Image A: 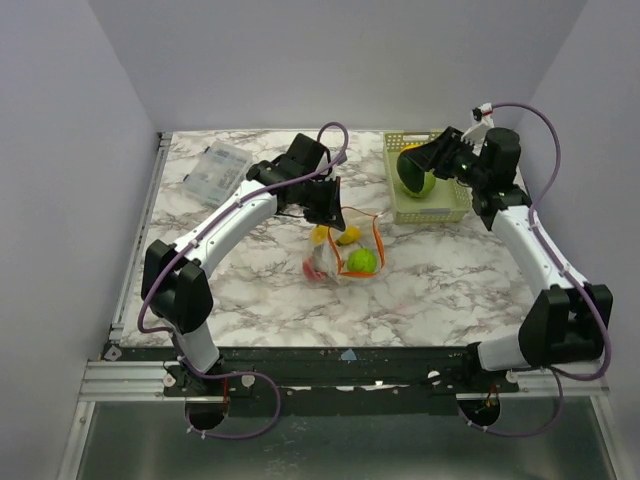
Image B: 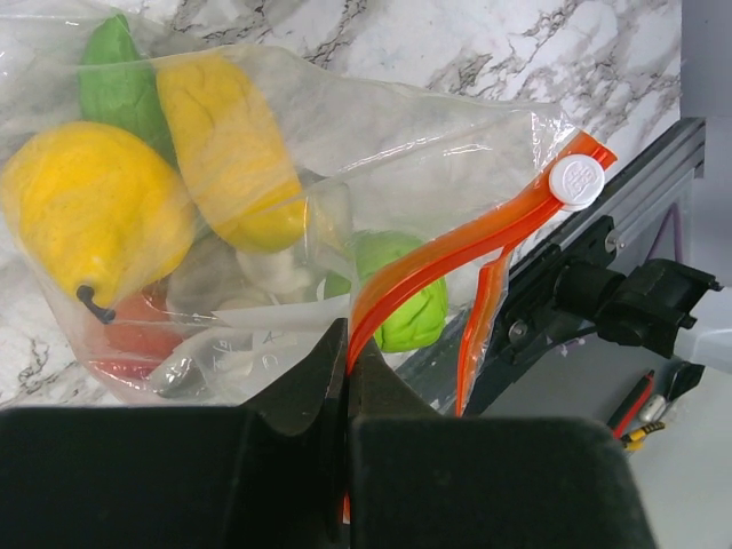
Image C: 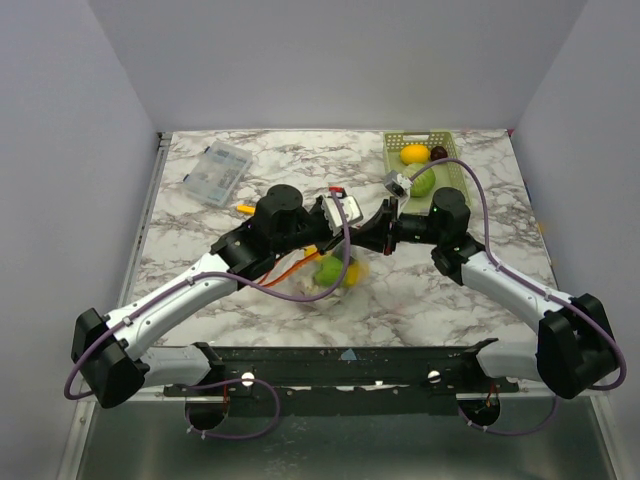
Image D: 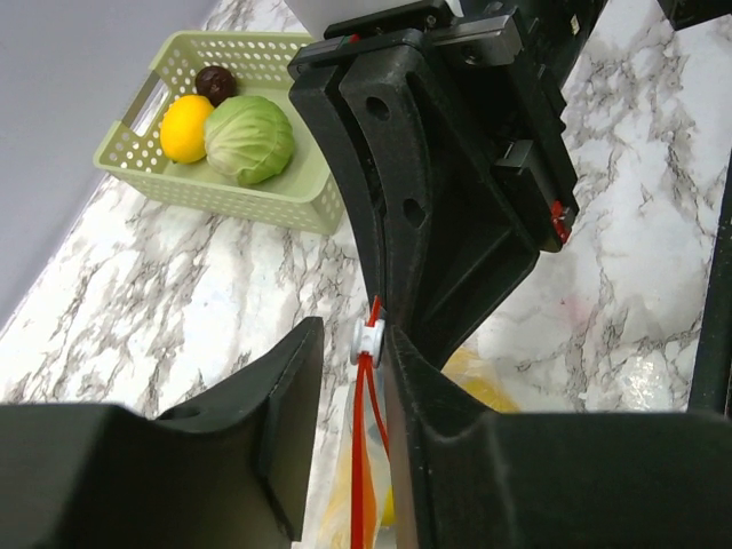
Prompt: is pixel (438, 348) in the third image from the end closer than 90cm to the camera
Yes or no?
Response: yes

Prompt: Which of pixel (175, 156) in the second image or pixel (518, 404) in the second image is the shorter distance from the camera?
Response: Pixel (175, 156) in the second image is nearer.

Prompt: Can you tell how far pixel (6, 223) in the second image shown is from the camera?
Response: About 23.1cm.

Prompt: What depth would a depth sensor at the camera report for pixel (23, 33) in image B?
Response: Close to 21.4cm.

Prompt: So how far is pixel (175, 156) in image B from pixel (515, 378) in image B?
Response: 45.7cm

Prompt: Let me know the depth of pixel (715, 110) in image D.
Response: Maybe 43.4cm.

